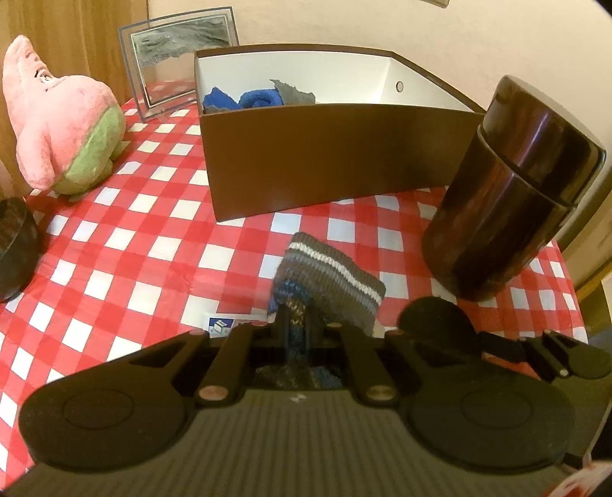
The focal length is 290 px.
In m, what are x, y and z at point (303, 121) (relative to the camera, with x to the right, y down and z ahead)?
(0.004, -0.096, 0.213)

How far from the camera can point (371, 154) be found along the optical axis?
0.265 metres

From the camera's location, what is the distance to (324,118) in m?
0.216

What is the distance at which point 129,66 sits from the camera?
1.067 ft

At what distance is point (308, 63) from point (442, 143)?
0.248 m

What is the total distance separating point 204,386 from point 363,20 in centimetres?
56.9

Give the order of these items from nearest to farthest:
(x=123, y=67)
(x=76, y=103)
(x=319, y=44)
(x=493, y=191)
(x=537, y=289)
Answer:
(x=493, y=191) < (x=76, y=103) < (x=537, y=289) < (x=319, y=44) < (x=123, y=67)

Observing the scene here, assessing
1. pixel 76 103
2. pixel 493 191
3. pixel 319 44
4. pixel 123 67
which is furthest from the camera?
pixel 123 67

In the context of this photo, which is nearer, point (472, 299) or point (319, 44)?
point (472, 299)

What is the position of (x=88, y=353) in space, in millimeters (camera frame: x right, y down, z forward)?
(-173, 91, 177)

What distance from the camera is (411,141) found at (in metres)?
0.266

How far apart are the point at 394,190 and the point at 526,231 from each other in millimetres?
177

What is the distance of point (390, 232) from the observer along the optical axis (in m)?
0.288

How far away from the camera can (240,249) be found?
0.846 ft

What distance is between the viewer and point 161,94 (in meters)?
0.392

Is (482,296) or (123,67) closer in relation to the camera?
(482,296)

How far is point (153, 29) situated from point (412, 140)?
42.5 centimetres

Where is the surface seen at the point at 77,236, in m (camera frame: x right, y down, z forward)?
(-0.239, -0.007, 0.245)

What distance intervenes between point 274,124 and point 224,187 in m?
0.072

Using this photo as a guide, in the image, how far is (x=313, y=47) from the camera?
369 millimetres

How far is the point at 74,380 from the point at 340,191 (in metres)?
0.279

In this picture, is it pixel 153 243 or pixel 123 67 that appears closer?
pixel 153 243

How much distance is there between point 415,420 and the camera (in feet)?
0.157
